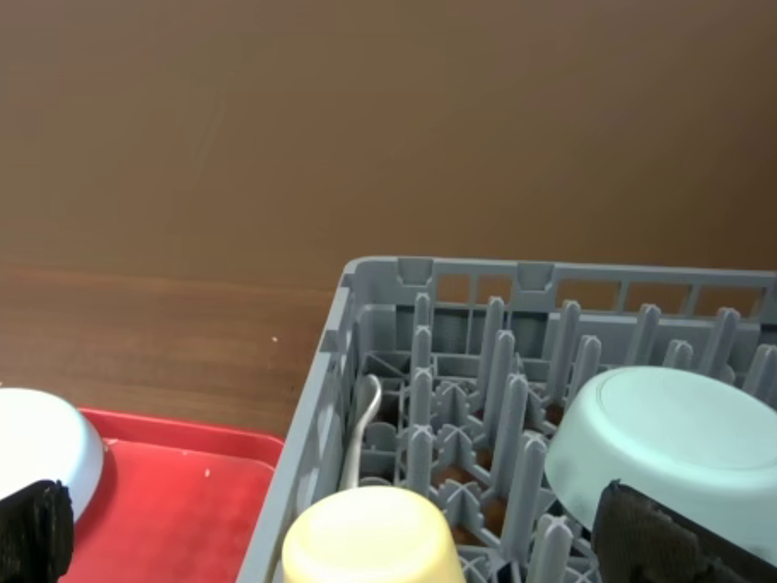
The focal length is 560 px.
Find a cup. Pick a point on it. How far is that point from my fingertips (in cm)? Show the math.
Where the fingertips would meet: pixel (329, 509), depth ≈ 9.5 cm
Cup: pixel (373, 565), depth ≈ 16.8 cm
Forward = object depth - fingertip depth = 16.8 - 9.5 = 7.3 cm
Right of the fingertips ≈ 1.3 cm
Down from the fingertips ≈ 4.4 cm
Straight-line distance = √(forward² + right² + down²) = √(7.3² + 1.3² + 4.4²) = 8.6 cm
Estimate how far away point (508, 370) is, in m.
0.369
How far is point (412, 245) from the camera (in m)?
0.608
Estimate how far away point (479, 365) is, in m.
0.446
